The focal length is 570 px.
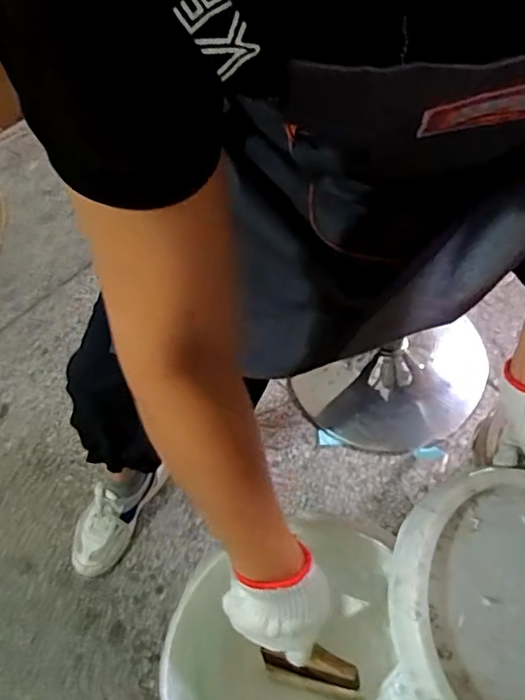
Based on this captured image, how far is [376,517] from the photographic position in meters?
0.971

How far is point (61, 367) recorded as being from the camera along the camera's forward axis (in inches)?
47.10

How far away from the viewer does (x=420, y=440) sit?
1.022 metres

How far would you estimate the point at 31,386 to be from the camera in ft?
3.829

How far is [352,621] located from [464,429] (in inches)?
19.73

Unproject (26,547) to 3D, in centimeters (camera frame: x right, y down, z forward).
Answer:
(-41.7, 35.3, 99.6)

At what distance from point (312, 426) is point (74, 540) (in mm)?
465

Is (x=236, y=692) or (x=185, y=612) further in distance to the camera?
(x=236, y=692)

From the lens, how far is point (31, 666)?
0.903 meters

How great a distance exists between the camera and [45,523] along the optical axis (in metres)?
1.016

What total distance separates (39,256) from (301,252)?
1.021 metres

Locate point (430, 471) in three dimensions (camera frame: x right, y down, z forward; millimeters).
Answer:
(299, 219, 994)

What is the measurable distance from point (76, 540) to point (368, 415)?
0.564m

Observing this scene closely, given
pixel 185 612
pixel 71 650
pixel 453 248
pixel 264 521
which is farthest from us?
pixel 71 650

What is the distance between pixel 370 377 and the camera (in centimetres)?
109.4

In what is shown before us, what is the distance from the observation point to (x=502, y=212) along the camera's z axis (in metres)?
0.437

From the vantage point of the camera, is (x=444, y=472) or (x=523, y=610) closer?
(x=523, y=610)

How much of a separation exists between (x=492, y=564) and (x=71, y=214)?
4.159ft

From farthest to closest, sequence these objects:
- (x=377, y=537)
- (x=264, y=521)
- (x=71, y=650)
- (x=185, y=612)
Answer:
(x=71, y=650), (x=377, y=537), (x=185, y=612), (x=264, y=521)

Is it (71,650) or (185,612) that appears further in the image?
(71,650)

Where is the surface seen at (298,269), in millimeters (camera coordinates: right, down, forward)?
(32, -68, 498)

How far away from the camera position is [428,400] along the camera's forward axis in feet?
3.460

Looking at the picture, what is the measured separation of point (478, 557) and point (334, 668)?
200 mm
